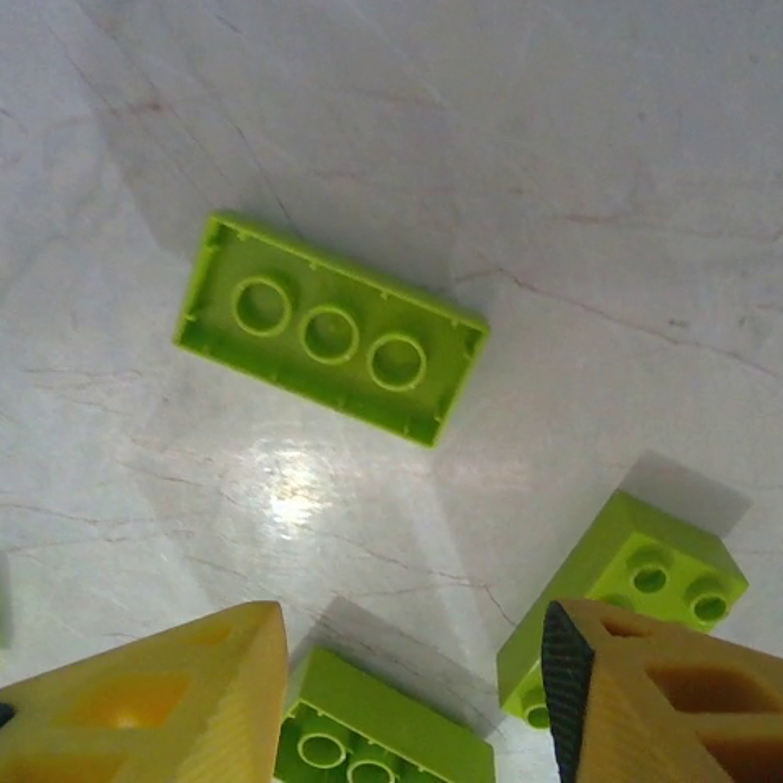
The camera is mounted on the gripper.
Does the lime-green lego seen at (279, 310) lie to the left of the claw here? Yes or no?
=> Yes
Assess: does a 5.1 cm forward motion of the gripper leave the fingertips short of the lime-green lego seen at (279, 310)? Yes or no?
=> Yes
